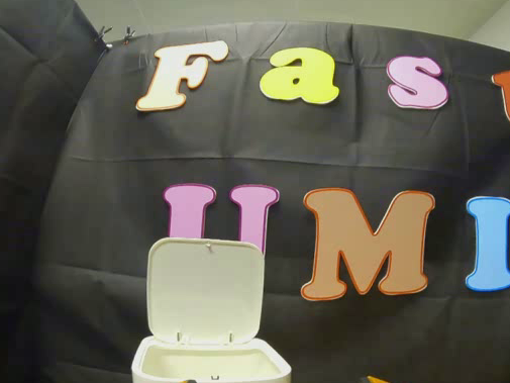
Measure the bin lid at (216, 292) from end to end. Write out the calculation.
Actual span: about 19.0 cm
Endpoints: (147, 288), (262, 296)
Apparent span = sqrt((262 - 147)^2 + (296 - 288)^2) = 115 px
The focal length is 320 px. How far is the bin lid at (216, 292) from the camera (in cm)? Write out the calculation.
Depth = focal length * actual span / apparent span = 320 * 19.0 / 115 = 52.9 cm
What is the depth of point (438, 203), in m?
0.742
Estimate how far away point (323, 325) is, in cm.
77.2
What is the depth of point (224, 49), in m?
0.863
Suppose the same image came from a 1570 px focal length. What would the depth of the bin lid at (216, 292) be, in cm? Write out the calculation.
Depth = focal length * actual span / apparent span = 1570 * 19.0 / 115 = 259.4 cm
